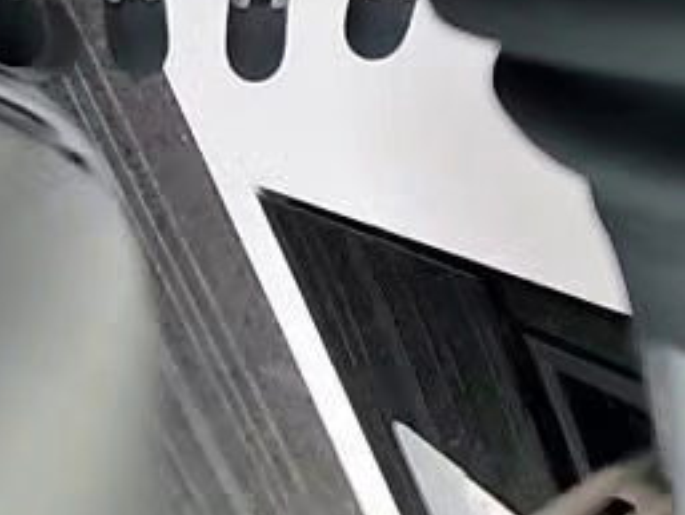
[request] Check whether pixel 241,14 lies at a greater depth than pixel 25,273.
[reply] Yes
[request] what is distance of pixel 17,6 to the camera
Measure in metres. Leave out the unit.
[reply] 0.165
[request] quick q: pixel 201,94 farther from cam than pixel 94,196?
[reply] Yes
[request] From the camera, how far is pixel 537,92, in metres? Leave out the unit.
[reply] 0.078
[request] Roughly how far is pixel 94,196 from pixel 17,6 in the actual scene, in metres? Leave out the unit.
[reply] 0.053
